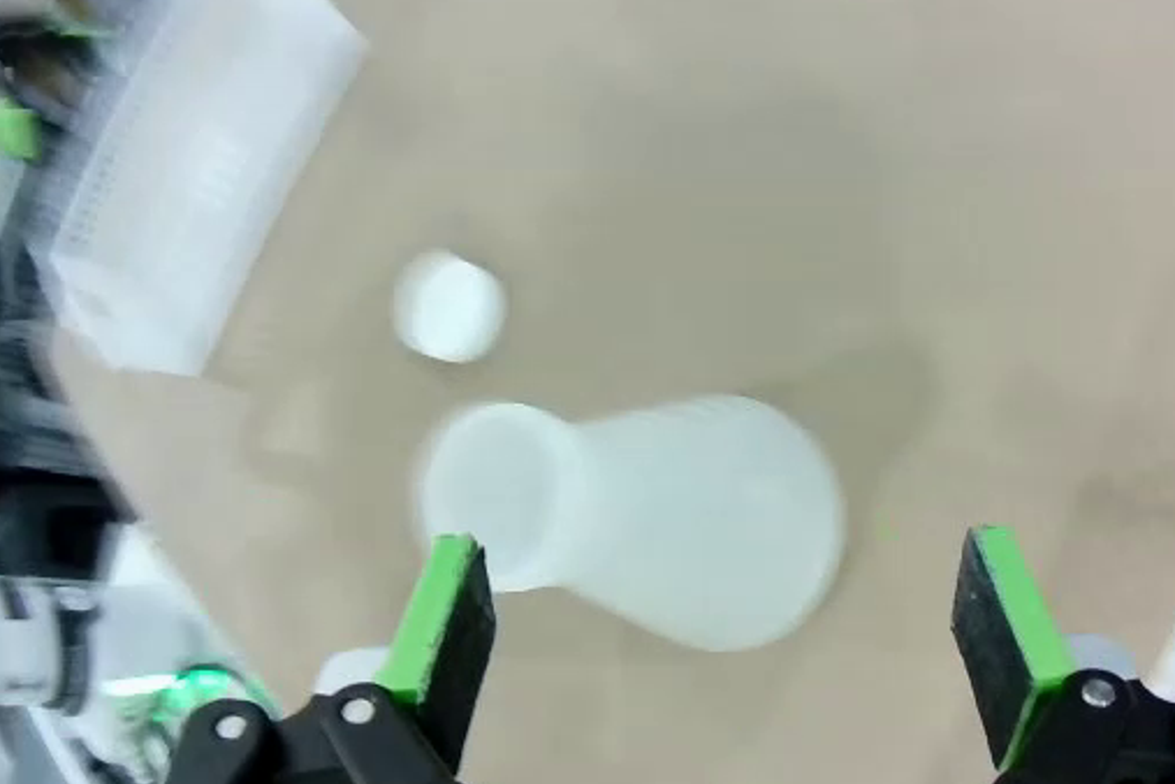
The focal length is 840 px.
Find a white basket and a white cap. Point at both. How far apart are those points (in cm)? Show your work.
White basket: at (172, 168), depth ≈ 59.9 cm
White cap: at (450, 300), depth ≈ 43.0 cm
Offset in the image plane ≈ 33.2 cm
Depth offset = 59.9 − 43.0 = 16.9 cm
Total distance = √(offset in the image plane² + depth offset²) = √(33.2² + 16.9²) = 37.3 cm
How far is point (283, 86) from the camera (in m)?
0.481
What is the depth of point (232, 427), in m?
0.496
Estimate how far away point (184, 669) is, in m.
0.638
